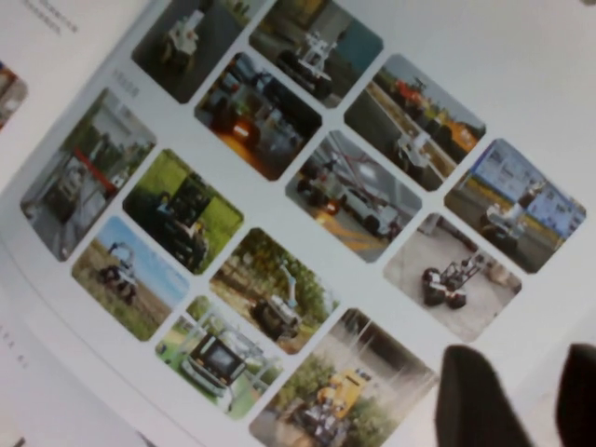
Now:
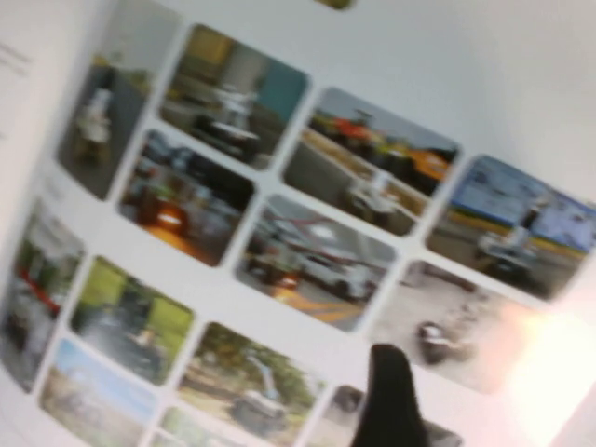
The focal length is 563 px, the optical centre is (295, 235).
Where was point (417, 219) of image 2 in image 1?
[443, 179]
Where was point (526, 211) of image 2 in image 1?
[525, 193]
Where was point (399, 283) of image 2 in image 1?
[418, 230]
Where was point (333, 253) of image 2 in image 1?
[371, 192]
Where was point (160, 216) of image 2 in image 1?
[234, 127]
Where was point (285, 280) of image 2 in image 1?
[328, 206]
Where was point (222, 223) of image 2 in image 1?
[287, 144]
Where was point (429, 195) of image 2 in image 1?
[457, 161]
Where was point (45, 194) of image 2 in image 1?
[115, 87]
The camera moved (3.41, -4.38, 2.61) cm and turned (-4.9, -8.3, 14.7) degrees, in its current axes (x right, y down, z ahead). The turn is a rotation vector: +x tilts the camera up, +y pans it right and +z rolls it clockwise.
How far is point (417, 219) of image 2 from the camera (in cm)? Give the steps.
In image 1: (443, 179)
Lens distortion: small
Corrected for the turn = (443, 179) rotated by (4.9, 8.3, -14.7) degrees = (509, 77)
Disparity in y = 77 − 219 = -142 px
Pixels from centre = 77 − 235 = -158 px
Depth = (focal length × move down − pixels from centre × move ahead) ÷ disparity = (563 × (-4.38) − (-158) × 2.61) ÷ (-142) = (-2465.94 − (-412.38)) ÷ (-142) = -2053.56 ÷ (-142) = 14.5 cm
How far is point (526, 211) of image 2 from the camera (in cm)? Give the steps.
In image 1: (525, 193)
Lens distortion: small
Corrected for the turn = (525, 193) rotated by (4.9, 8.3, -14.7) degrees = (604, 66)
Disparity in y = 66 − 211 = -145 px
Pixels from centre = 66 − 235 = -169 px
Depth = (focal length × move down − pixels from centre × move ahead) ÷ disparity = (563 × (-4.38) − (-169) × 2.61) ÷ (-145) = (-2465.94 − (-441.09)) ÷ (-145) = -2024.85 ÷ (-145) = 14.0 cm
